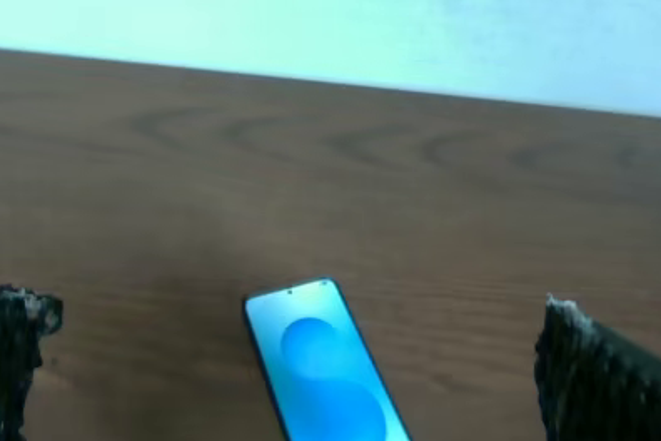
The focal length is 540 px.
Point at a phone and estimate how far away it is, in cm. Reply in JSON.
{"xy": [331, 398], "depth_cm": 35.5}
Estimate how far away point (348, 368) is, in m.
0.370
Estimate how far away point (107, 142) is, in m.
0.497
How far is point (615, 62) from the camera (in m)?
0.640
